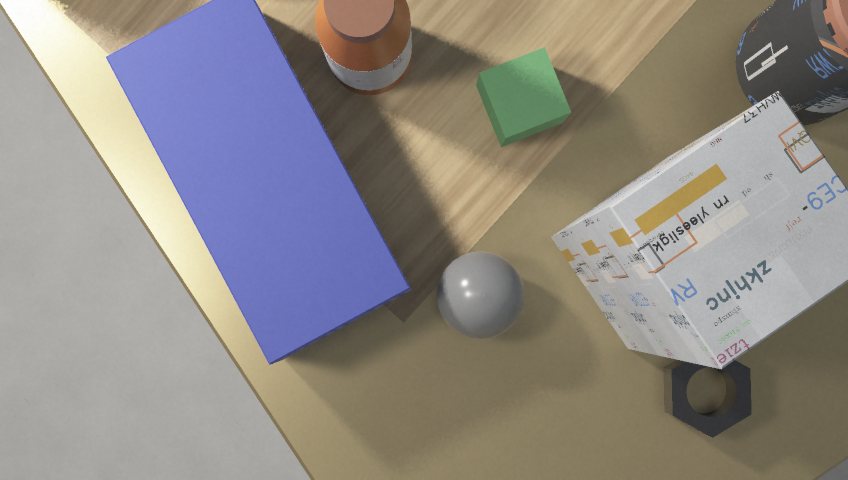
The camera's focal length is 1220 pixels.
For the ball seen at [480, 295], the width is 4.1 cm.
The physical width of the cube seen at [522, 97] comes out to 3.8 cm.
The straight-line distance between the cube seen at [522, 97] and the nut seen at [718, 417] is 18.2 cm.
The box seen at [258, 175] lies at a distance from the ball seen at [480, 295] of about 11.7 cm.
The nut seen at [718, 417] is at a depth of 59.3 cm.
